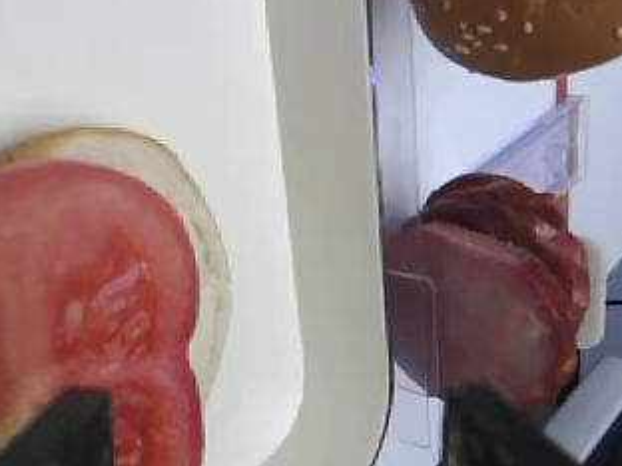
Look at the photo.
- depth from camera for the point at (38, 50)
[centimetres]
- 18.6 centimetres, roughly.
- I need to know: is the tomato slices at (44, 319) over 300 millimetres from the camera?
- no
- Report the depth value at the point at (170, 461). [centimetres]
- Close to 20.2 centimetres.
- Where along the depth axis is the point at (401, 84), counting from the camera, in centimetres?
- The depth is 24.8 centimetres.
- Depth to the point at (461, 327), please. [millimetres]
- It's about 275 millimetres away.
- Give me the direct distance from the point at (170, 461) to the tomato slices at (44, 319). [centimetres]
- Approximately 4.8 centimetres.
